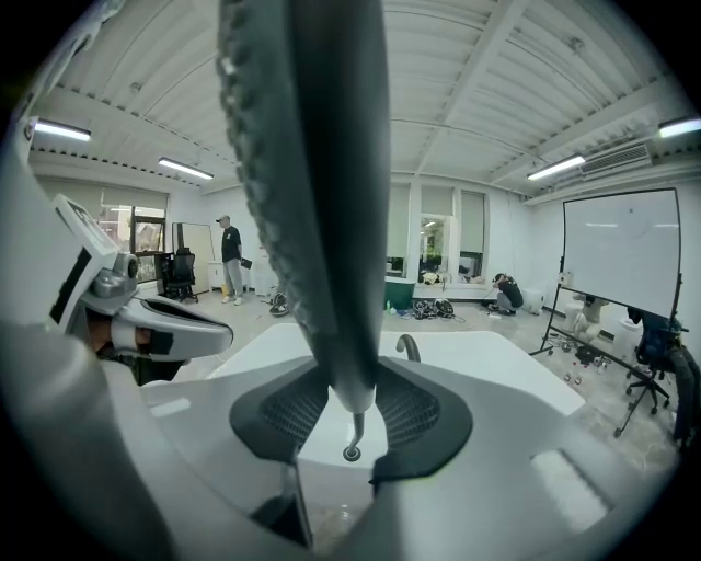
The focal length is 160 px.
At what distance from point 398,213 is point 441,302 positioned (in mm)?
1969

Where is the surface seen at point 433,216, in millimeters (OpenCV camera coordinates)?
(1661, -1273, 3145)

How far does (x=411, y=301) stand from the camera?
2.795 metres

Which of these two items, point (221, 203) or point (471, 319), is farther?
point (221, 203)

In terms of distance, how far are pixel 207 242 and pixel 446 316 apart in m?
5.679

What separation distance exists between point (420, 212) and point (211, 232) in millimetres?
5230

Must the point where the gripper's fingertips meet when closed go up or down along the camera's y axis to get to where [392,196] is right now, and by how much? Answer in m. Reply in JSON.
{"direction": "up", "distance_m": 1.733}

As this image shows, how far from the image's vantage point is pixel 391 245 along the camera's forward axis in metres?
3.379

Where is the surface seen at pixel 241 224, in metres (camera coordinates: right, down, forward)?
(-2.755, -1.314, 3.522)

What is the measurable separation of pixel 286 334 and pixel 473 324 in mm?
2562

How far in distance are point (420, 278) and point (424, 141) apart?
2.555m

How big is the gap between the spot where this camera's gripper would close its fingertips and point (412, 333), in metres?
0.922

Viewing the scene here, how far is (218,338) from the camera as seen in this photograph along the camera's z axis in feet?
0.429

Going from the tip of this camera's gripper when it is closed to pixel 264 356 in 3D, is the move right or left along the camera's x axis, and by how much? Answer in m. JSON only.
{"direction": "left", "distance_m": 0.420}

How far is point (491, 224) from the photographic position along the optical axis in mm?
2897

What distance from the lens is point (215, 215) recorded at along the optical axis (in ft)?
11.615

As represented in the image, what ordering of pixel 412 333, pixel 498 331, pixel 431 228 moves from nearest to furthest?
1. pixel 412 333
2. pixel 498 331
3. pixel 431 228

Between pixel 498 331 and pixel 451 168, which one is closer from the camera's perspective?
pixel 498 331

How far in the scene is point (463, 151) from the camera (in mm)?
2055

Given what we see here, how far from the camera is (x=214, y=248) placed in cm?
370.8

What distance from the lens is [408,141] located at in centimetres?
212.2

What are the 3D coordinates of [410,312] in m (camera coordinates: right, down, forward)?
(0.937, 0.586, 2.623)

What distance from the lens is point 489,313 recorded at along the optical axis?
2.479 meters

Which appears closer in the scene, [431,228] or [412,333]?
[412,333]

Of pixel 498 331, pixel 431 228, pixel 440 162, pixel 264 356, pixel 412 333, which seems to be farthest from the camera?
pixel 431 228

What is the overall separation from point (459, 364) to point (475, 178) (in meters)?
3.604

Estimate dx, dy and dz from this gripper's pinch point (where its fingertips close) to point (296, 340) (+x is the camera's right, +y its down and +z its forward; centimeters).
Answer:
(-34.8, 33.8, 85.6)
